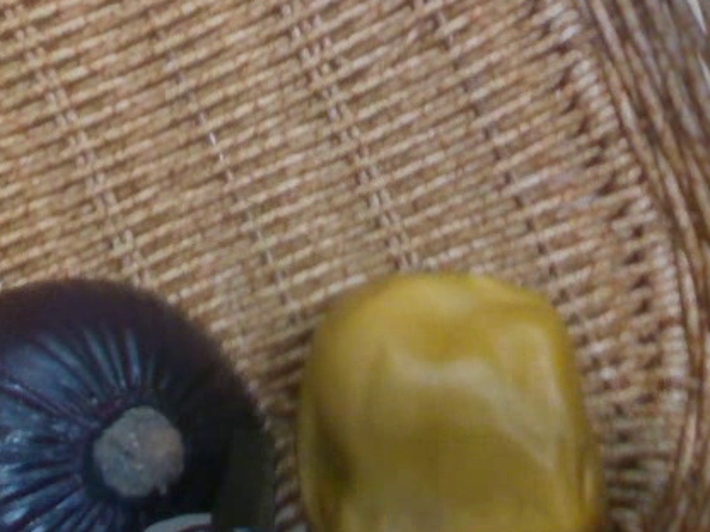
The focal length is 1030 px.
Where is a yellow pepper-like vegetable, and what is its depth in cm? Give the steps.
Location: (458, 435)
Edges: (302, 461), (592, 433)
Apparent size = √((592 - 302)² + (461 - 433)²) = 291 px
Physical size ≈ 6.0 cm
Depth = focal length × physical size / apparent size = 1030 × 6.0 / 291 = 21.2 cm
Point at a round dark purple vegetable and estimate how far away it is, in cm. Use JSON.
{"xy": [11, 468], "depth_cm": 16.9}
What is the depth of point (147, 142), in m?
0.23
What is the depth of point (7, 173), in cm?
24.0
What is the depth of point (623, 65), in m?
0.21
